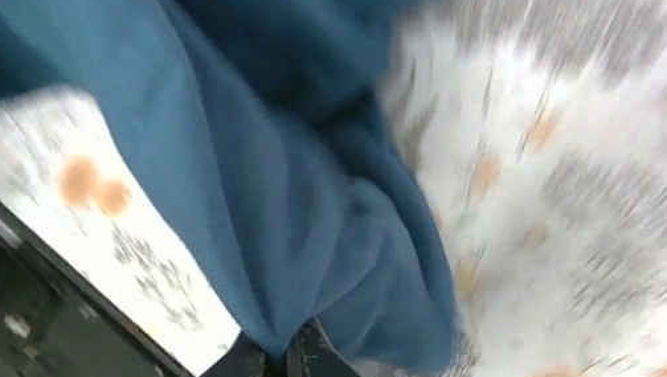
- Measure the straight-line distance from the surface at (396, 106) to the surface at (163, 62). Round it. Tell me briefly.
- The distance is about 9 inches.
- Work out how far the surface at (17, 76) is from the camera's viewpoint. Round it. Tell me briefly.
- Depth: 7 inches.
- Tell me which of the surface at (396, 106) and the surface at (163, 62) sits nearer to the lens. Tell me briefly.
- I'd say the surface at (163, 62).
